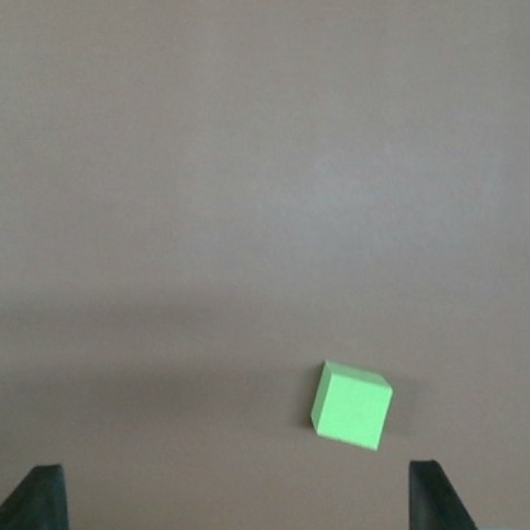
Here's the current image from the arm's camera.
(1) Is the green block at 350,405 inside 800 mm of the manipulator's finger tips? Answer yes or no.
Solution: yes
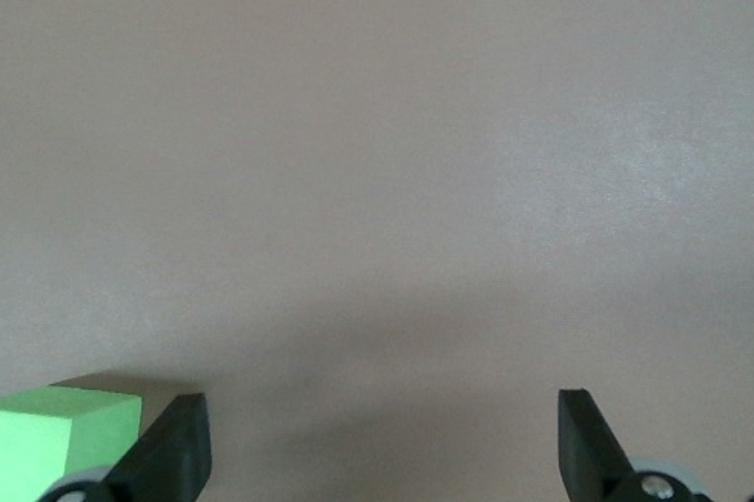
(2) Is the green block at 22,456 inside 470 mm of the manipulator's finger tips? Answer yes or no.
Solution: yes
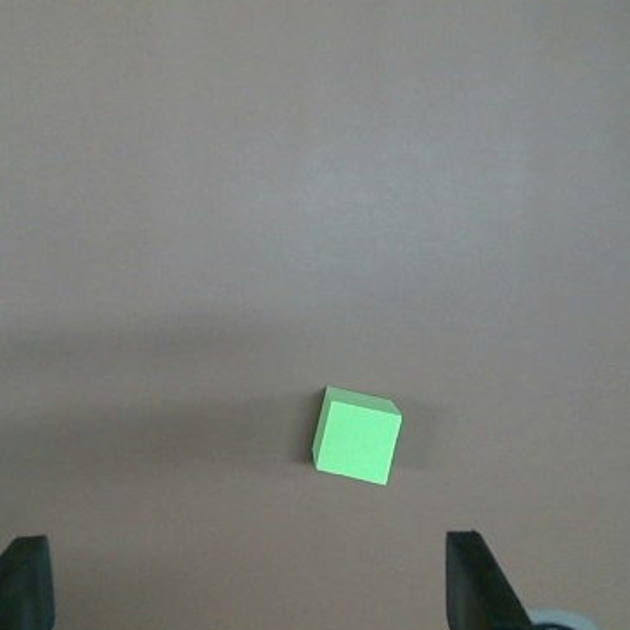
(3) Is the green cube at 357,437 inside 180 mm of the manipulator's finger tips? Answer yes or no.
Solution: no
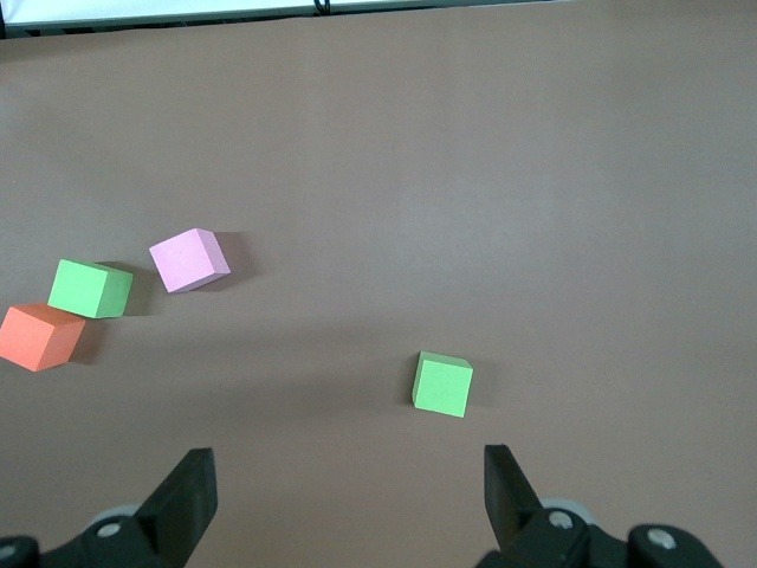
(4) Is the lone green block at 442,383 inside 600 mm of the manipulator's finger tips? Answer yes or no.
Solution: yes
